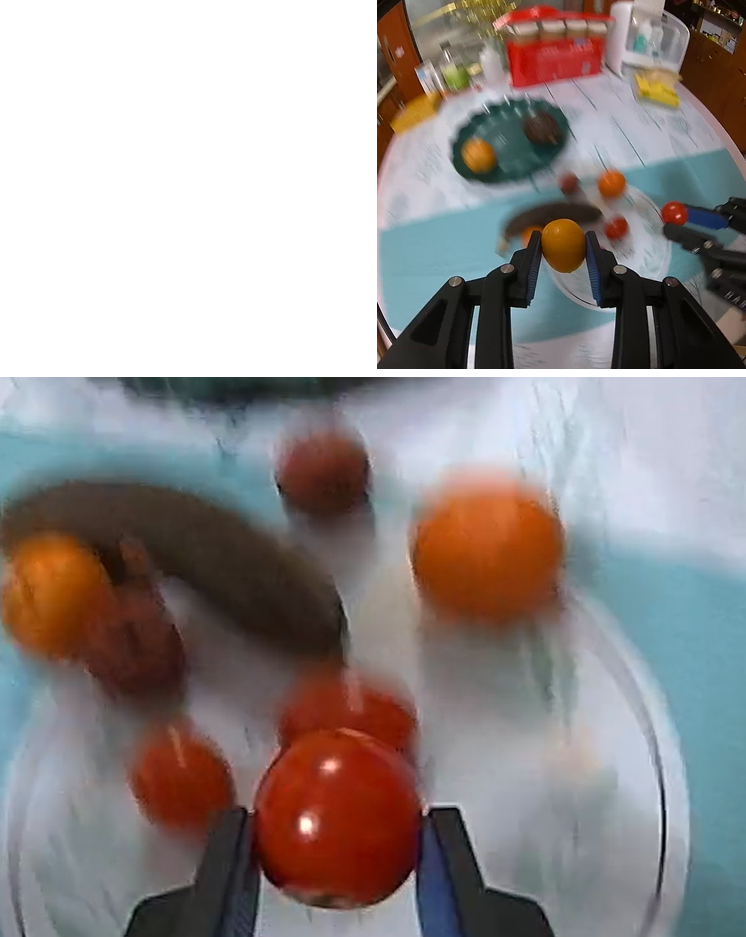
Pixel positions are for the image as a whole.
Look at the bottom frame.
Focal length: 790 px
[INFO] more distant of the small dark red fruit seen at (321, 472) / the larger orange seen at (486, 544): The small dark red fruit.
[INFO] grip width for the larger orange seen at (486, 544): 4.4 cm.
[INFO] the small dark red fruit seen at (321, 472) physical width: 3.1 cm.
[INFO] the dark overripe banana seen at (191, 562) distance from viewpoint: 23.5 cm.
